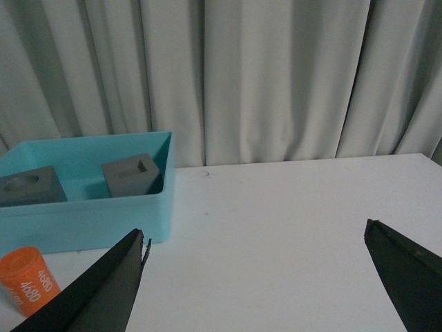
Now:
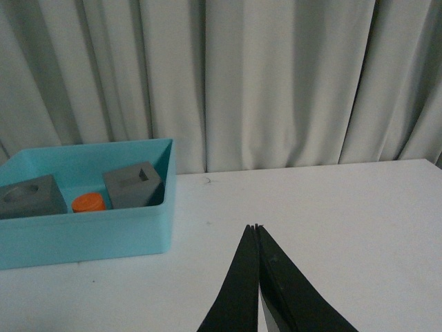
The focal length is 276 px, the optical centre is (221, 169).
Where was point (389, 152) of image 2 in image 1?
[386, 146]
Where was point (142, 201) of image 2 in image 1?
[141, 191]
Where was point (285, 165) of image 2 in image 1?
[283, 159]
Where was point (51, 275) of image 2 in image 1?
[51, 263]
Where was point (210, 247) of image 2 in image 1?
[208, 237]
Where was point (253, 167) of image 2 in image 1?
[251, 161]
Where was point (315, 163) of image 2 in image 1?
[312, 157]
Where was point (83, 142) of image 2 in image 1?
[83, 134]
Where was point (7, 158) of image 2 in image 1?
[7, 149]
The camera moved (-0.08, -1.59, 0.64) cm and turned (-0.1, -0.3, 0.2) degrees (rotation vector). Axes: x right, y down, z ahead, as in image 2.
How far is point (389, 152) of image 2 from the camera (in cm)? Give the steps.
Same point in image 1: (386, 146)
Lens distortion: small
Without the rotation = (386, 146) rotated by (0.1, 0.3, -0.2) degrees = (388, 145)
Parallax in y = 145 - 152 = -7 px, too small to triangulate
Depth by eye ≈ 67.0 cm
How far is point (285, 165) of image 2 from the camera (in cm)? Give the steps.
Same point in image 1: (283, 159)
Lens distortion: small
Without the rotation = (283, 159) rotated by (0.1, 0.3, -0.2) degrees = (284, 158)
Parallax in y = 158 - 165 = -7 px, too small to triangulate
Depth by eye ≈ 68.3 cm
